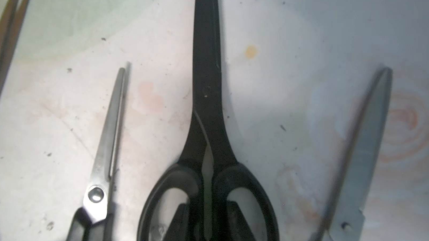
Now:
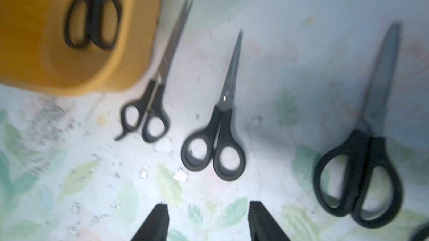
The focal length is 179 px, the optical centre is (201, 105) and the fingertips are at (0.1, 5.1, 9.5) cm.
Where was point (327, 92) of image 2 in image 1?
[276, 182]
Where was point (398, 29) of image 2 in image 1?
[388, 80]
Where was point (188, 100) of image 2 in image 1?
[31, 193]
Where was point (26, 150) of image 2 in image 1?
out of view
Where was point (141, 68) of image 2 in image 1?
out of view
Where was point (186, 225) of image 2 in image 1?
out of view
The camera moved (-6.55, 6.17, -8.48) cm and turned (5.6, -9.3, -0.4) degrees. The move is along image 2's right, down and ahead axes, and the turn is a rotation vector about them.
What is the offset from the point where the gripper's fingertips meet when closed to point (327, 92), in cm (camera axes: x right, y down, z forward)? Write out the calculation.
Same point in image 1: (276, 182)
Lens distortion: small
With the camera's turn undone = (276, 182) rotated by (-5.6, 9.3, 0.4) degrees = (318, 213)
Shift in y = 213 − 92 = 121 px
Pixels from centre = 213 − 105 = 108 px
Depth = (focal length × move down − pixels from centre × move ahead) ÷ shift = (179 × 6.17 − 108 × (-8.48)) ÷ 121 = (1104.43 − (-915.84)) ÷ 121 = 2020.27 ÷ 121 = 16.7 cm
Right of the camera = (x − centre x) × depth ÷ focal length = (327 − 201) × 16.7 ÷ 179 = 11.8 cm
Down from the camera = (y − centre y) × depth ÷ focal length = (92 − 105) × 16.7 ÷ 179 = -1.2 cm
From the fingertips = (right, down, depth) − fingertips = (11.8, -1.2, 16.7) − (0.1, 5.1, 9.5) = (11.7, -6.3, 7.2) cm
Would the fingertips close on that exact spot? no
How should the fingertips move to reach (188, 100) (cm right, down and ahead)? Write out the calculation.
Same point in image 1: (31, 193)
Lens distortion: small
With the camera's turn undone = (31, 193) rotated by (-5.6, 9.3, 0.4) degrees = (72, 202)
Shift in x = 72 − 188 = -116 px
Pixels from centre = 72 − 201 = -129 px
Depth = (focal length × move right − pixels from centre × move ahead) ÷ shift = (179 × (-6.55) − (-129) × (-8.48)) ÷ (-116) = (-1172.45 − 1093.92) ÷ (-116) = -2266.37 ÷ (-116) = 19.5 cm
Right of the camera = (x − centre x) × depth ÷ focal length = (188 − 201) × 19.5 ÷ 179 = -1.4 cm
Down from the camera = (y − centre y) × depth ÷ focal length = (100 − 105) × 19.5 ÷ 179 = -0.5 cm
From the fingertips = (right, down, depth) − fingertips = (-1.4, -0.5, 19.5) − (0.1, 5.1, 9.5) = (-1.5, -5.6, 10.0) cm
Would the fingertips close on that exact spot? no
